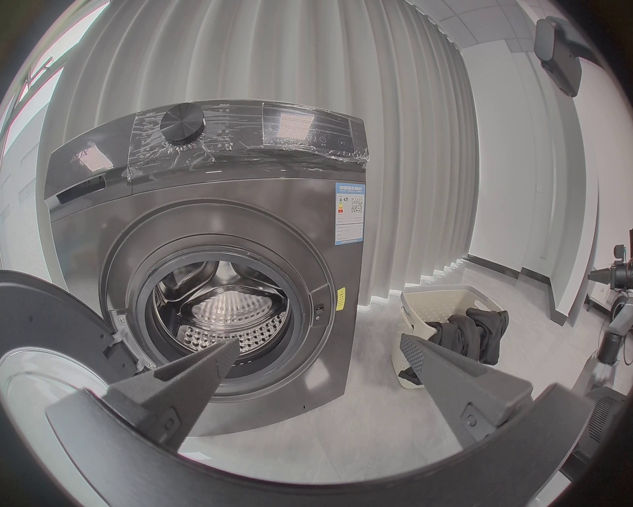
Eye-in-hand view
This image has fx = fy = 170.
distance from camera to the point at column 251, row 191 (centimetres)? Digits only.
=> 22.3
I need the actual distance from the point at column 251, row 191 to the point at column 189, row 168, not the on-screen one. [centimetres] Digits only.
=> 9.0
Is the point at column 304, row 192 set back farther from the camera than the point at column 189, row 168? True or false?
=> true
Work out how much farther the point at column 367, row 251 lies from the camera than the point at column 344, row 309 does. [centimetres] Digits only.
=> 57.6
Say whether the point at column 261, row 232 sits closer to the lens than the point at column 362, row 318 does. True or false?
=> true
